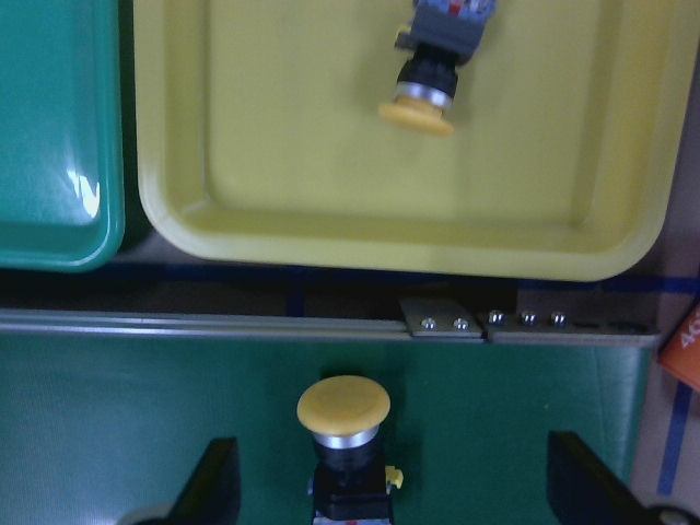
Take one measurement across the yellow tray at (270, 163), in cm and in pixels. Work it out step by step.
Real span ≈ 26.2 cm
Edges: (138, 140), (678, 140)
Apparent span = 678 - 138 = 540 px
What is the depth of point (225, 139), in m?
0.27
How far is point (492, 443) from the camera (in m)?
0.24
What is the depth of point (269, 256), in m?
0.26
